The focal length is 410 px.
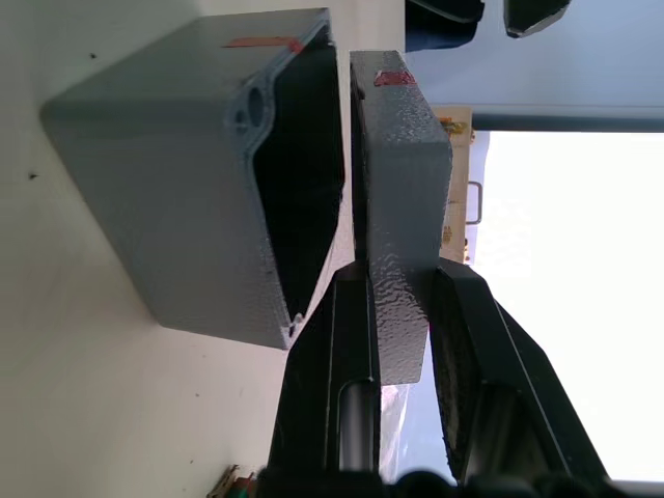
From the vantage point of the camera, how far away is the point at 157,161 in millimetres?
79

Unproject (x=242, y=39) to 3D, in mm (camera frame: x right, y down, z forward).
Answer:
(-23, -53, 102)

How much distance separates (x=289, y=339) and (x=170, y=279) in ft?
0.116

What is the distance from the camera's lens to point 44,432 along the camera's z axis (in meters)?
0.081

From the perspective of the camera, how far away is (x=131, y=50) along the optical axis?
95 mm

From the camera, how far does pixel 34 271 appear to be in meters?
0.076

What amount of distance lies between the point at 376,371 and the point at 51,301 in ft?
0.215

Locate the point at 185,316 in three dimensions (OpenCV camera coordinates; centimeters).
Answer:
(-4.0, 1.9, 11.2)

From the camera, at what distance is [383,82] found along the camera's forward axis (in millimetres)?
107

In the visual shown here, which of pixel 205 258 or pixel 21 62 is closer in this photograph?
pixel 21 62

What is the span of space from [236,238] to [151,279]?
31 mm

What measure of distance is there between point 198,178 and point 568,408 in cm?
7.5

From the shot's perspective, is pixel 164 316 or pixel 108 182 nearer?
pixel 108 182

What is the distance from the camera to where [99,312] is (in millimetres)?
92

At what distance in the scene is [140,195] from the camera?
0.086 metres

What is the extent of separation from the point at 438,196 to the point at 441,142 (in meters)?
0.010

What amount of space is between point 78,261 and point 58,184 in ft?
0.055

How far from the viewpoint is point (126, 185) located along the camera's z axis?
0.085 m

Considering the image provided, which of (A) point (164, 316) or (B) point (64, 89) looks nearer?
(B) point (64, 89)

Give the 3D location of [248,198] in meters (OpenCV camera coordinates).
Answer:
(-0.017, -0.010, 0.080)

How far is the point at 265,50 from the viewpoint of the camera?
0.093 metres
